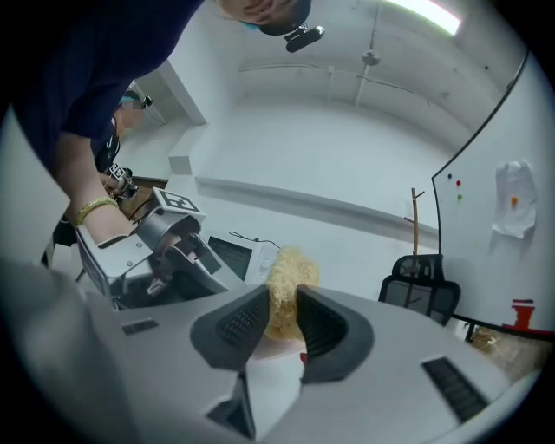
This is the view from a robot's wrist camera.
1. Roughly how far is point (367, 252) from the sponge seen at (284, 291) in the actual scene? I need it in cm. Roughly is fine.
It comes to 115 cm.
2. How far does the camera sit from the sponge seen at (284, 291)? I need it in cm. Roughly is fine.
Around 10 cm.
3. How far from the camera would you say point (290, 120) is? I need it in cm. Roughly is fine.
Roughly 128 cm.
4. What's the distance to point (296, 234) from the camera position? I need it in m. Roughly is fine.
Roughly 1.08 m.
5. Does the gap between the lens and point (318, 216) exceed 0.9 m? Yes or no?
yes
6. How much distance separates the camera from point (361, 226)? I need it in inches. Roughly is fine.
It's about 41 in away.
